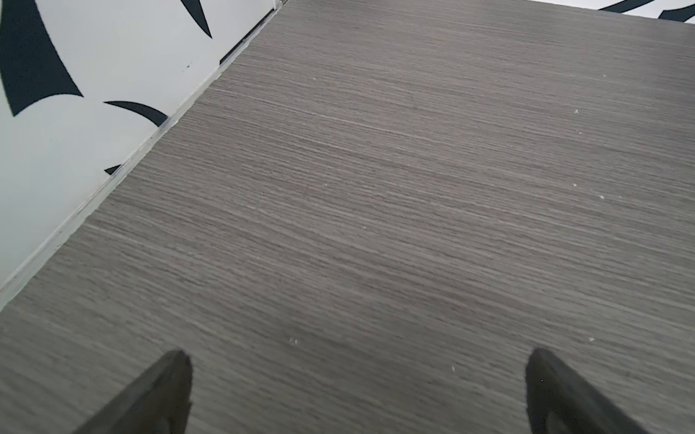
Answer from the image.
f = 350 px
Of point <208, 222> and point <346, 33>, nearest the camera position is point <208, 222>.
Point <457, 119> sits 247 millimetres from the camera.
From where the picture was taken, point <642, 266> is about 180 millimetres away.
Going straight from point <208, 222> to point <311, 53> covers 178 millimetres.
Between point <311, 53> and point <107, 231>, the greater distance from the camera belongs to point <311, 53>.
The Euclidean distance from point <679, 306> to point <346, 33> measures 297 millimetres.
